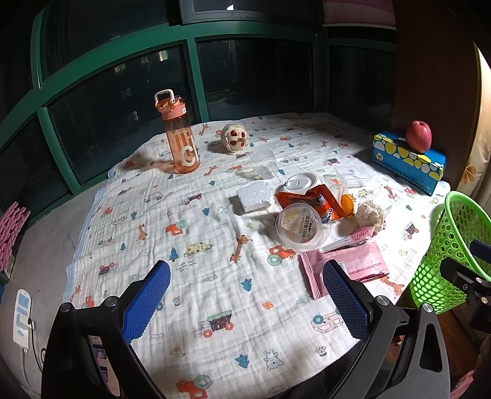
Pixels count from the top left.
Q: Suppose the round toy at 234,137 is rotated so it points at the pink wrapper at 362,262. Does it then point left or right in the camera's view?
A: Right
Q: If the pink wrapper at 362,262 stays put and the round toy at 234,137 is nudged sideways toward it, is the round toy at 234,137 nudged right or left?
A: Right
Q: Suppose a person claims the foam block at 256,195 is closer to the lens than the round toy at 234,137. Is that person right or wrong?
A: Right
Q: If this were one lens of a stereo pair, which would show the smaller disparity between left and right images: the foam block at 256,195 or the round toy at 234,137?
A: The round toy
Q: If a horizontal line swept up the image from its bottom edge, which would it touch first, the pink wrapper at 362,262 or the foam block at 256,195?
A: The pink wrapper
